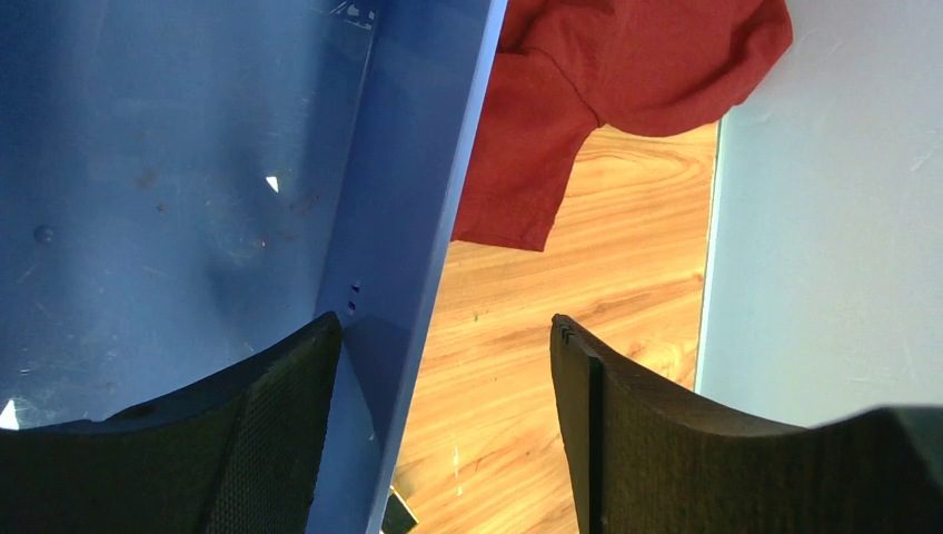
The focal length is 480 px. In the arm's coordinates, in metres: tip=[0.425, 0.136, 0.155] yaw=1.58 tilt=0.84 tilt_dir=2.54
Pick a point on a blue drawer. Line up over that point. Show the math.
Blue drawer: pixel (237, 134)
Going straight down, the gripper lands at: (376, 285)
Error right in the image ≈ -0.046 m
Error up in the image ≈ 0.060 m
Image right, in the arm's axes = (cos(yaw), sin(yaw)) = (cos(1.58), sin(1.58)) = (-0.009, 1.000)
Image up, in the arm's axes = (-sin(yaw), cos(yaw)) = (-1.000, -0.009)
Move = error right × image right + error up × image up = -0.046 × (-0.009, 1.000) + 0.060 × (-1.000, -0.009) = (-0.060, -0.047) m
Target = tip + move = (0.425, 0.136) + (-0.060, -0.047) = (0.365, 0.089) m
Length of the move = √((-0.060)² + (-0.047)²) = 0.076 m
Lined up before moving (within 0.02 m)? 0.076 ≥ 0.02, so no
